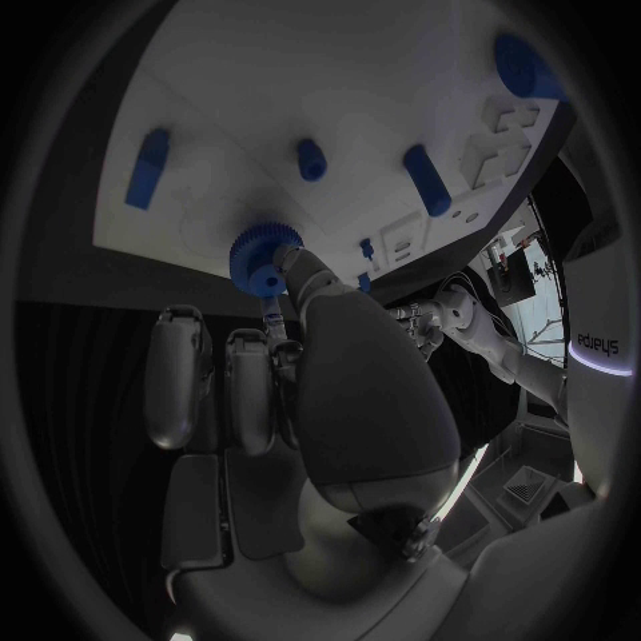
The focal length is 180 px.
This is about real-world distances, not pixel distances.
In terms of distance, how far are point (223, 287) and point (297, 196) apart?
0.493 feet

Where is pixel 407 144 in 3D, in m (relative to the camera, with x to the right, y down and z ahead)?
(0.056, -0.085, 0.081)

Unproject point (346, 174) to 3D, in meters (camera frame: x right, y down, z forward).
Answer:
(0.019, -0.072, 0.096)

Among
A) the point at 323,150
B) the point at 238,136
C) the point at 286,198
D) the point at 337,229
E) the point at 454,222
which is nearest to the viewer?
the point at 238,136

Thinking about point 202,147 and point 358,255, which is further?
point 358,255

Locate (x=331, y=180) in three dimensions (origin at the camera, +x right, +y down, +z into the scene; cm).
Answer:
(1.0, -7.0, 9.9)

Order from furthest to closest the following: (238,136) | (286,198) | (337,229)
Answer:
(337,229) → (286,198) → (238,136)

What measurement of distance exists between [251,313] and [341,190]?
0.27m

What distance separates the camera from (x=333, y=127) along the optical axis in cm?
6.7

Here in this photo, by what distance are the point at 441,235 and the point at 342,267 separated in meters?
0.17

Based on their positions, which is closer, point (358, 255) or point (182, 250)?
point (182, 250)

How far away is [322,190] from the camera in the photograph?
10.5cm

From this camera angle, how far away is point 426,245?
247 mm

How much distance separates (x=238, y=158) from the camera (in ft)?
0.26

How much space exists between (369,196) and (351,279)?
207 millimetres

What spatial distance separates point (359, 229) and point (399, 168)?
0.09 meters

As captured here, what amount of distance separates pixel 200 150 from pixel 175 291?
0.515 ft

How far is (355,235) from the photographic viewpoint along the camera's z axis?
0.631 feet

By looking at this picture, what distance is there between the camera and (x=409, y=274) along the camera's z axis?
414 mm

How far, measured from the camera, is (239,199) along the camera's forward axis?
104 mm

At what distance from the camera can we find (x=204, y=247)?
5.14 inches

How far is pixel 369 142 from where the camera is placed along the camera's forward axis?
0.255 ft
